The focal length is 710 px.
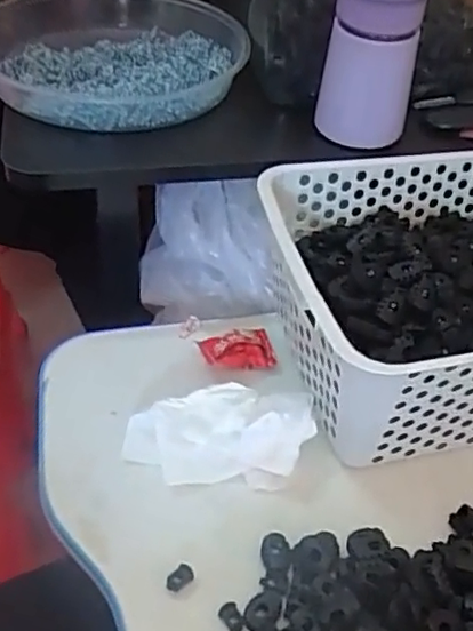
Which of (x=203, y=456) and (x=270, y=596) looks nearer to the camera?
(x=270, y=596)

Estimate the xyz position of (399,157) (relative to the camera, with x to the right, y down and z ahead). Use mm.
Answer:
(127, -123, 539)

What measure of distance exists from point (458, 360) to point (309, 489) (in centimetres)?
13.3

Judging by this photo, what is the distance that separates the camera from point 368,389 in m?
0.398

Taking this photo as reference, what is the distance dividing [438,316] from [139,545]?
22.5 centimetres

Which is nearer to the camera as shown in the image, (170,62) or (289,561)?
(289,561)

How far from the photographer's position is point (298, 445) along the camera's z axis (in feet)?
1.443

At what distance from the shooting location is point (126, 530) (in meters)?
0.427

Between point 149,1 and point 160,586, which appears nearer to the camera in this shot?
point 160,586

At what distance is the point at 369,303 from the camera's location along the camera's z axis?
0.449 meters

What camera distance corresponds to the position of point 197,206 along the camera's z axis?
0.603m

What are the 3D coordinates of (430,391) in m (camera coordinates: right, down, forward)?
(0.111, 0.043, 0.402)

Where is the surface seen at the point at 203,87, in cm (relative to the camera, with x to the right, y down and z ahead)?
(-2.7, -19.1, 58.5)

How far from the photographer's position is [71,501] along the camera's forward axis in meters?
0.438

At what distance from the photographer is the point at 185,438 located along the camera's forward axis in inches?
18.08

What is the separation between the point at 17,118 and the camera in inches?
23.69

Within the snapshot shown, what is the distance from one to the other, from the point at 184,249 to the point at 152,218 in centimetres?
4.8

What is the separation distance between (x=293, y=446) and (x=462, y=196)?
0.269 meters

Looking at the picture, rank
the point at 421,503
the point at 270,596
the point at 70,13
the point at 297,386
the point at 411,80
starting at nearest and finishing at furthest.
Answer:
the point at 270,596
the point at 421,503
the point at 297,386
the point at 411,80
the point at 70,13

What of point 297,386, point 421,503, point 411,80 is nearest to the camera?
point 421,503

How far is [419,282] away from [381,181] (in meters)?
0.121

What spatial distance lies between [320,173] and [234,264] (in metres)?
0.113

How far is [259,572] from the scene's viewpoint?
0.407m
